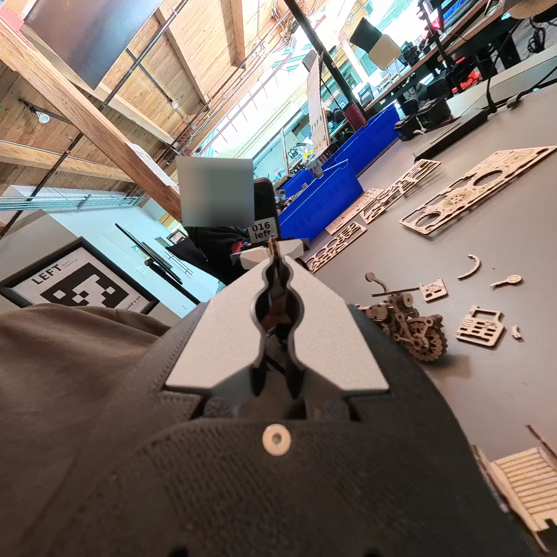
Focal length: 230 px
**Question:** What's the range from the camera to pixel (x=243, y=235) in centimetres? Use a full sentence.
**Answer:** The distance between the lens and pixel (x=243, y=235) is 124.8 centimetres.

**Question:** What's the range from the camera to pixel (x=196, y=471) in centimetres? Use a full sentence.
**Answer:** The distance between the lens and pixel (x=196, y=471) is 4.5 centimetres.

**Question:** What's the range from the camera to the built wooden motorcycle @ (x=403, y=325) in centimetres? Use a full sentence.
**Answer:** The distance between the lens and the built wooden motorcycle @ (x=403, y=325) is 21.3 centimetres.

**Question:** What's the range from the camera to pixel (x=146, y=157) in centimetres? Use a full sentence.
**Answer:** The distance between the lens and pixel (x=146, y=157) is 191.2 centimetres.

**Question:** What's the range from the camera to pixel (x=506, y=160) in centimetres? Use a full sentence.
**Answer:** The distance between the lens and pixel (x=506, y=160) is 32.4 centimetres.

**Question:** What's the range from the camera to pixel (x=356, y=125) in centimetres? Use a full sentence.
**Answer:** The distance between the lens and pixel (x=356, y=125) is 110.0 centimetres.

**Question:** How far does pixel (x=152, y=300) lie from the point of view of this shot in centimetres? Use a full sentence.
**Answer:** The z-distance from the camera to pixel (x=152, y=300) is 83.2 centimetres.

